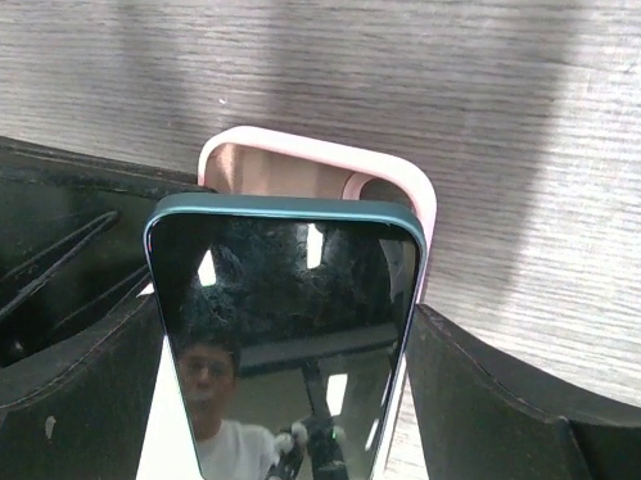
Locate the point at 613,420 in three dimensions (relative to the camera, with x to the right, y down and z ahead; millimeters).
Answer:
(37, 23, 65)

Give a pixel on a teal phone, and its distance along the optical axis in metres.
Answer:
(284, 344), 0.141 metres

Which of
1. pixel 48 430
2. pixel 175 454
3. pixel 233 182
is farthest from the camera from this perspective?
pixel 175 454

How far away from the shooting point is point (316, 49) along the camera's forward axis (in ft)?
0.479

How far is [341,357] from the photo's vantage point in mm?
143

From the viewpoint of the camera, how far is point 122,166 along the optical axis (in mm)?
149

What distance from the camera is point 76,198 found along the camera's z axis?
129 mm

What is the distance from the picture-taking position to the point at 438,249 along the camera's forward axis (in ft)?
0.526

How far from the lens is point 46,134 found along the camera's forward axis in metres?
0.188

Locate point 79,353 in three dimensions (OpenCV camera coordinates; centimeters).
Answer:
(-4.8, 2.2, 9.6)

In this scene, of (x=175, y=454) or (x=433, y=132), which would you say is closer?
(x=433, y=132)

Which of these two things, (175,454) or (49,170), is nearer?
(49,170)

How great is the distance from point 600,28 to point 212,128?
0.112 meters

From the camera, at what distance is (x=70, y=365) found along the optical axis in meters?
0.089

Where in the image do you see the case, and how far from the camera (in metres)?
(316, 158), 0.153 metres

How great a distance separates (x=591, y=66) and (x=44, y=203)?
0.141 meters

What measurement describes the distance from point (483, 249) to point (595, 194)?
0.033 metres

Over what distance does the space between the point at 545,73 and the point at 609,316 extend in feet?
0.244

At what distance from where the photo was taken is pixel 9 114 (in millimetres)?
190
